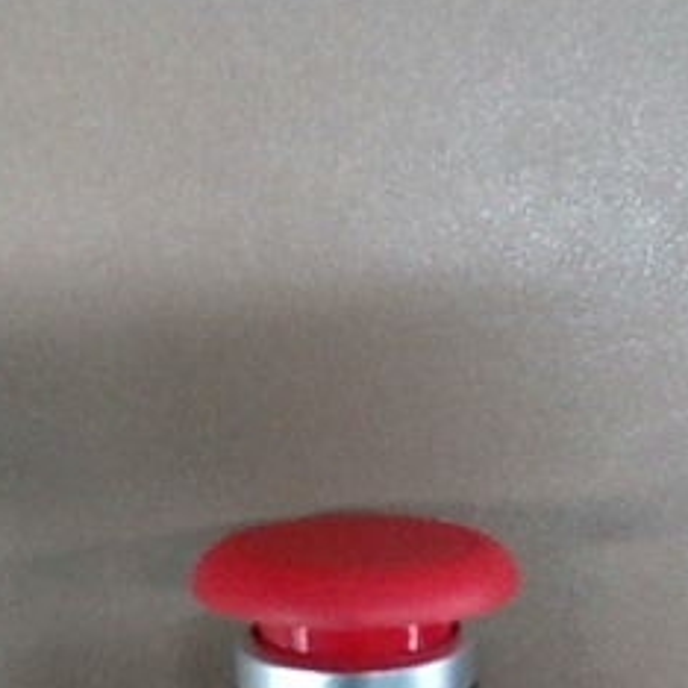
Let me know the depth of the red button. Answer: 0.13 metres
